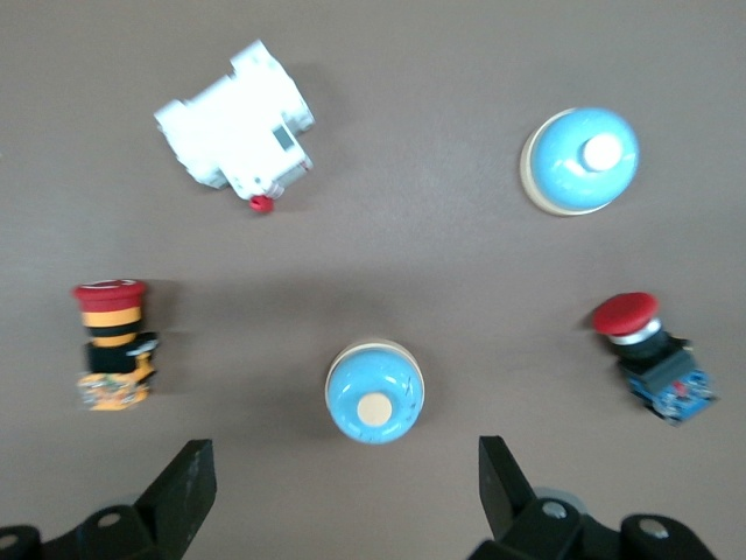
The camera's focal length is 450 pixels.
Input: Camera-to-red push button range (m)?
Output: approximately 0.266 meters
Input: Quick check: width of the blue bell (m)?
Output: approximately 0.060 meters
